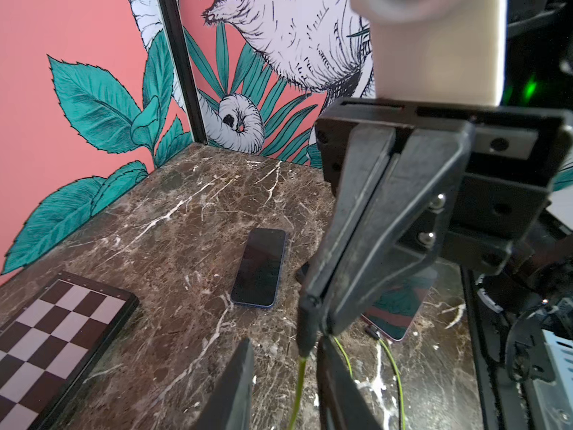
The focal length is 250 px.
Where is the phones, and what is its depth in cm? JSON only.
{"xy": [260, 269], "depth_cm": 41.3}
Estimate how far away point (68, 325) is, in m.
0.331
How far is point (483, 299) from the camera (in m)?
0.361
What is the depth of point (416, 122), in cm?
10.2
